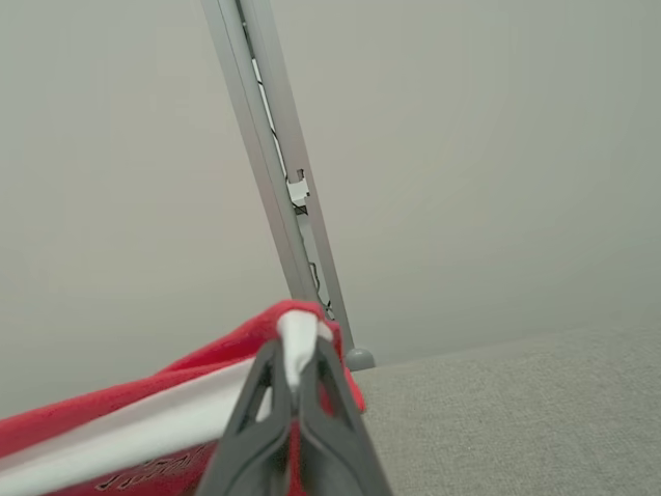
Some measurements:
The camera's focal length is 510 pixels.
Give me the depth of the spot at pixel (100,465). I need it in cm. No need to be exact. ~12 cm
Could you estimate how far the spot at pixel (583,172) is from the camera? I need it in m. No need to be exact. ~0.64 m
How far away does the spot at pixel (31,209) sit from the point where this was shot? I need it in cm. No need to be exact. ~67 cm
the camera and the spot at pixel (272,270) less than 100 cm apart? Yes
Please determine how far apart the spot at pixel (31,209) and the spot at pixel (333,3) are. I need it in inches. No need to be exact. ~18 in
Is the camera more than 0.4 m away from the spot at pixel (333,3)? Yes
